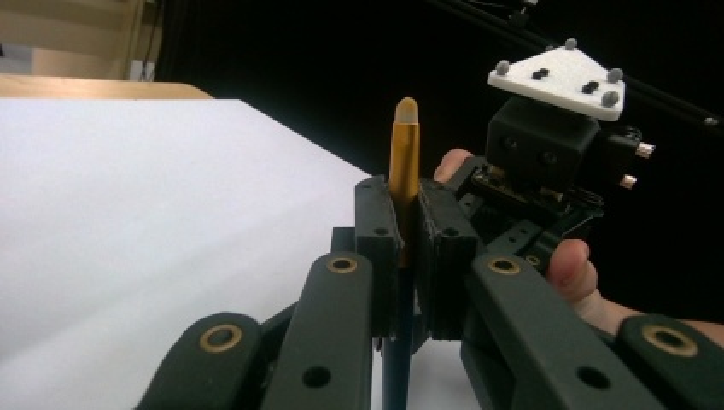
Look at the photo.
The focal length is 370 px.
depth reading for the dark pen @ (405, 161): 3.9 in
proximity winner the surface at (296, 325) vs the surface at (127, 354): the surface at (296, 325)
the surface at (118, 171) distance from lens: 12.3 in
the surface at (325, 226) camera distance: 15.1 in
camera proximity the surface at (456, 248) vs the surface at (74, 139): the surface at (456, 248)
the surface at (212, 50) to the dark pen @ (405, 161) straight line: 57.6 in
